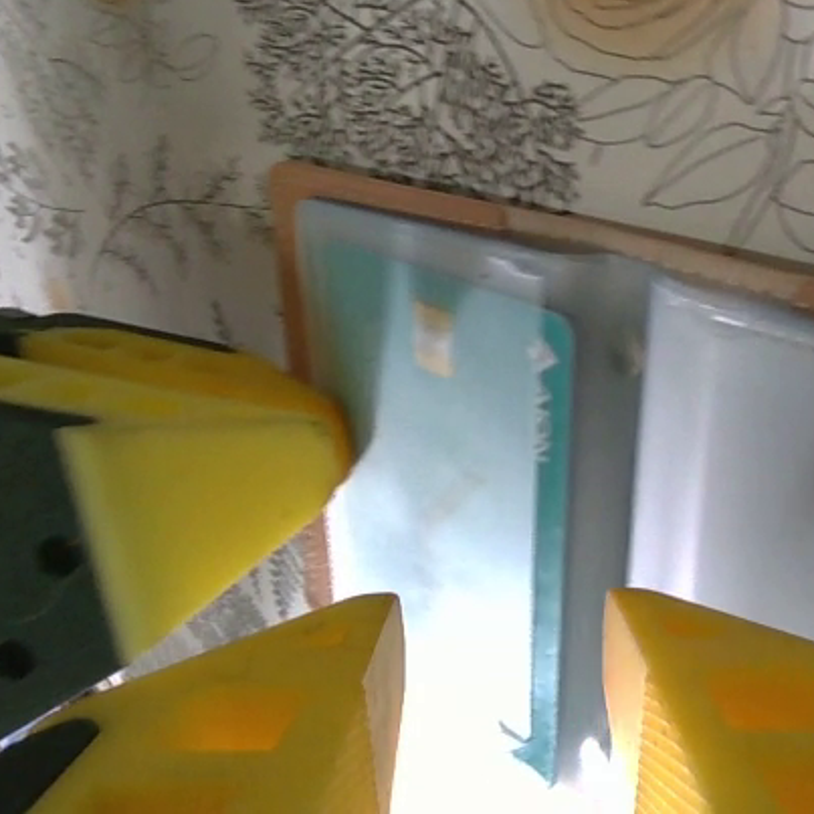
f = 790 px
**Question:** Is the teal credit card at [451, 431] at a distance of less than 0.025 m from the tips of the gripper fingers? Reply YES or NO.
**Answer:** NO

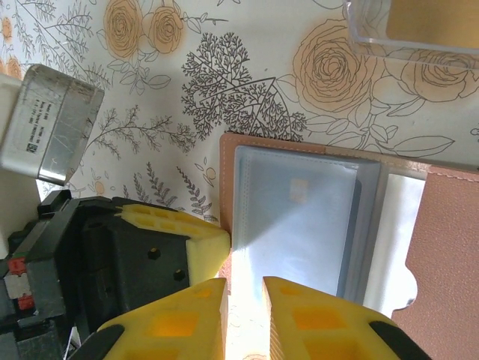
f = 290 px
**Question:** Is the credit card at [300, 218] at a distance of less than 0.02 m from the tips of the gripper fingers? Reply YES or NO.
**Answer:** NO

